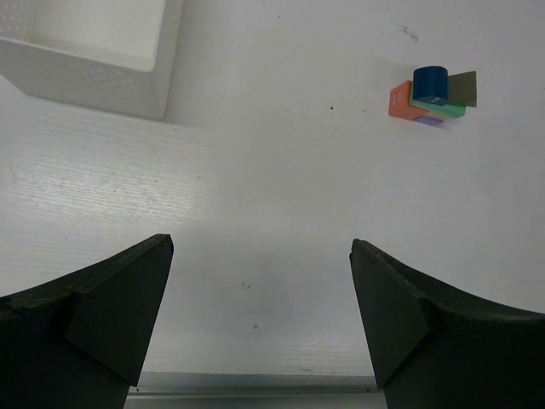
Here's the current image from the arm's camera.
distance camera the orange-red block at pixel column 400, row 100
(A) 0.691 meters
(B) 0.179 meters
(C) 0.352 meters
C
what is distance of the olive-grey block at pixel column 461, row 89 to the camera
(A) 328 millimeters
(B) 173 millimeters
A
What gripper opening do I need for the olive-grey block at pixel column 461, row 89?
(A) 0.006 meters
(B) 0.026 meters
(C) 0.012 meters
B
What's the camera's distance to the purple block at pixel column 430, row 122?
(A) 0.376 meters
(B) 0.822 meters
A
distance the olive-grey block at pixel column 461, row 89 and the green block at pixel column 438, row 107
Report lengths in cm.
2.5 centimeters
